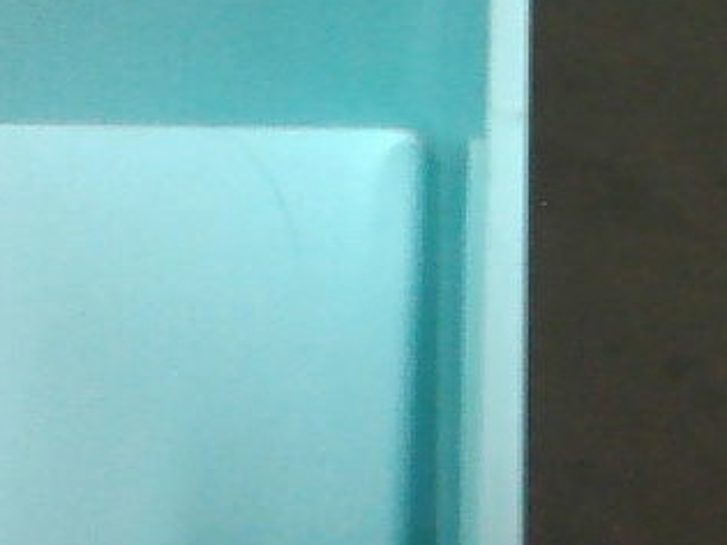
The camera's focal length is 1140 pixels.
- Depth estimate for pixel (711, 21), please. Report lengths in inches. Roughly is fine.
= 26
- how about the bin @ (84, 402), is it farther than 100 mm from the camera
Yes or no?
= Yes.
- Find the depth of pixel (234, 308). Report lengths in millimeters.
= 227
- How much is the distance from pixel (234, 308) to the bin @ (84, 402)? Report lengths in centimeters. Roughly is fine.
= 3
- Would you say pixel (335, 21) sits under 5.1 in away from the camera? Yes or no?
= No.
